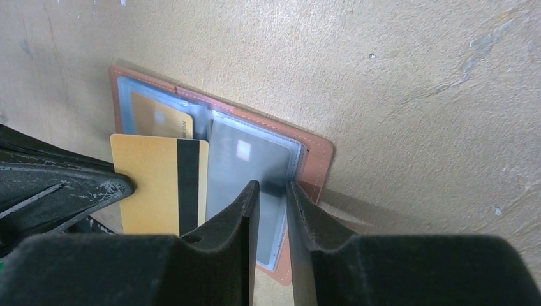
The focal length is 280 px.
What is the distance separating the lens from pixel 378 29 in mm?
106

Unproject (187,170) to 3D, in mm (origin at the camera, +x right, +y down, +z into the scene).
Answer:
(-53, 8, 168)

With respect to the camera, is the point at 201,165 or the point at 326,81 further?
the point at 201,165

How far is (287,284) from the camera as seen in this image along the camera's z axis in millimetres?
186

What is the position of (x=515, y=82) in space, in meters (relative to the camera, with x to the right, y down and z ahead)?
(0.081, -0.025, 0.092)

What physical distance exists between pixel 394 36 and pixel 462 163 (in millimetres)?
57

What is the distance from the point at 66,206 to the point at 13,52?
20.4cm

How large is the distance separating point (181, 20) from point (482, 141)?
0.154 m

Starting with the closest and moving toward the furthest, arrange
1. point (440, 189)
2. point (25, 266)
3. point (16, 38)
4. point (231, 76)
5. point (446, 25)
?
point (25, 266)
point (446, 25)
point (440, 189)
point (231, 76)
point (16, 38)

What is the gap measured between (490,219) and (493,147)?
0.102 feet

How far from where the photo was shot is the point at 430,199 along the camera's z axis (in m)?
0.120

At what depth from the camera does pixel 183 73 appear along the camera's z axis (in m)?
0.164

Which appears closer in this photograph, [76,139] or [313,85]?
[313,85]

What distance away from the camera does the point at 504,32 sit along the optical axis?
89 mm

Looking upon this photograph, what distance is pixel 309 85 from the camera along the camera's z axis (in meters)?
0.128

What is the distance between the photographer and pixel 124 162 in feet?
0.532

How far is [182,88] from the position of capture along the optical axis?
0.166 m

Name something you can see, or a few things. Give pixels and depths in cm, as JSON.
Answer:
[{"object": "grey card", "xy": [239, 172], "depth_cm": 16.3}, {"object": "gold credit card", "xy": [153, 185], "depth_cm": 17.0}]
